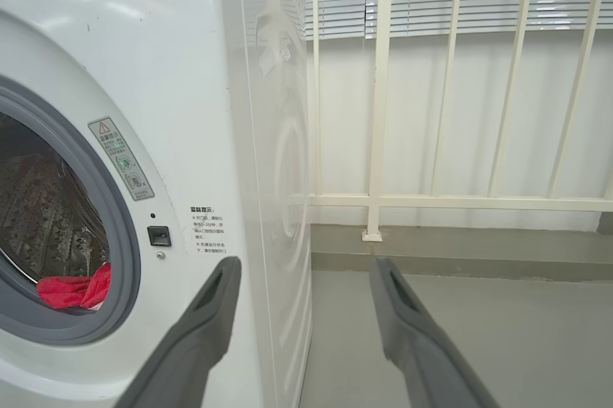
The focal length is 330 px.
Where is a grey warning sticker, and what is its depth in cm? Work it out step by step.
Position in the image: (101, 126)
Opposite edges: (98, 120), (147, 198)
Apparent size = √((147 − 98)² + (198 − 120)²) = 92 px
True size ≈ 8.3 cm
Depth = focal length × true size ÷ apparent size = 330 × 8.3 ÷ 92 = 29.8 cm
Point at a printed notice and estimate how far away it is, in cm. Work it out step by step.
Position in the image: (207, 242)
Opposite edges: (191, 230), (225, 230)
Apparent size = 225 − 191 = 34 px
True size ≈ 3.3 cm
Depth = focal length × true size ÷ apparent size = 330 × 3.3 ÷ 34 = 32.0 cm
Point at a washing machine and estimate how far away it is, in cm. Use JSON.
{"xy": [90, 96], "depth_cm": 28.9}
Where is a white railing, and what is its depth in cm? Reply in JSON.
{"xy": [376, 199], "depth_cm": 123.9}
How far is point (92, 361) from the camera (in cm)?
43.7
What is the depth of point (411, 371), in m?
0.074
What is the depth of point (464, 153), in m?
1.207
